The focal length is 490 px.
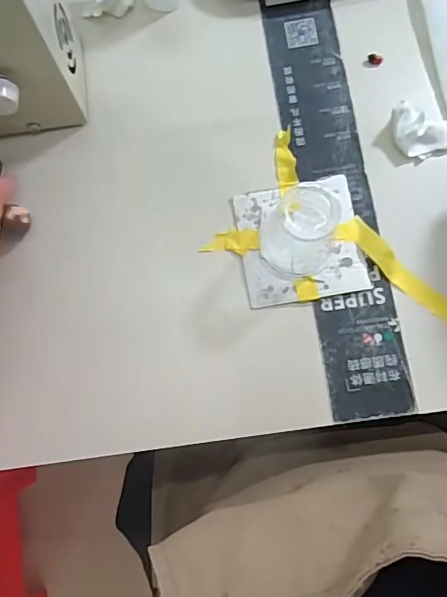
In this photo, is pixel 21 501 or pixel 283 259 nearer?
pixel 283 259

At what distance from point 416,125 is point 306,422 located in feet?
0.78

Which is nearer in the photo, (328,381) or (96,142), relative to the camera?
(328,381)

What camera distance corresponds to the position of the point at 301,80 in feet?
1.34

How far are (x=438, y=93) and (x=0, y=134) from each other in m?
0.36

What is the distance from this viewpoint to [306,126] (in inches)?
15.90

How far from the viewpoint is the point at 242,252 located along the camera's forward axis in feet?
1.25

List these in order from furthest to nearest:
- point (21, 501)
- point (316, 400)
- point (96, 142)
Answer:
1. point (21, 501)
2. point (96, 142)
3. point (316, 400)

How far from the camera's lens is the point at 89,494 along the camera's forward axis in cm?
114.3

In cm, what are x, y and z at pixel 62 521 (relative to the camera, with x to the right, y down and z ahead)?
(-37.1, 51.4, 111.1)

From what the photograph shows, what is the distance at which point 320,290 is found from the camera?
0.37 meters

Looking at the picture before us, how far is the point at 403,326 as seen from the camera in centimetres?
37.2

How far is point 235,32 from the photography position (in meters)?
0.43

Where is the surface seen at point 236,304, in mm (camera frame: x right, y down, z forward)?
(10, 5, 376)

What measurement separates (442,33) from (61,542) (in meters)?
1.17

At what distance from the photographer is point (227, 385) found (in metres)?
0.37

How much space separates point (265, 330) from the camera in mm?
375

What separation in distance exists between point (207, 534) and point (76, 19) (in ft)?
1.38

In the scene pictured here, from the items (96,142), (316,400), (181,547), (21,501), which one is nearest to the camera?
(181,547)

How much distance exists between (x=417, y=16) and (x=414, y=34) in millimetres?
15

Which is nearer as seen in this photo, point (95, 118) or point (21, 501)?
point (95, 118)

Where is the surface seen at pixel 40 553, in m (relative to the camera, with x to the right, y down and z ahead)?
(-0.411, 0.573, 1.079)

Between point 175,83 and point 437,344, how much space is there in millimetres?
303
